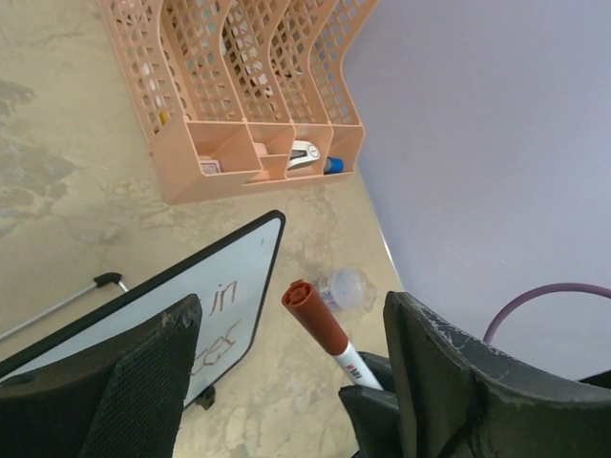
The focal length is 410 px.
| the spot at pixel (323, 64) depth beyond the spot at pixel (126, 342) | 23.5 in |
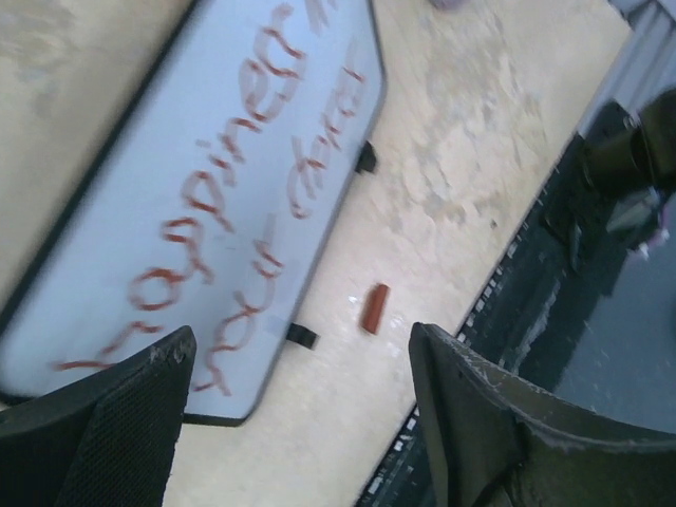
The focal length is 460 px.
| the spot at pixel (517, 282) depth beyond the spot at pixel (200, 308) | 8.5 in |
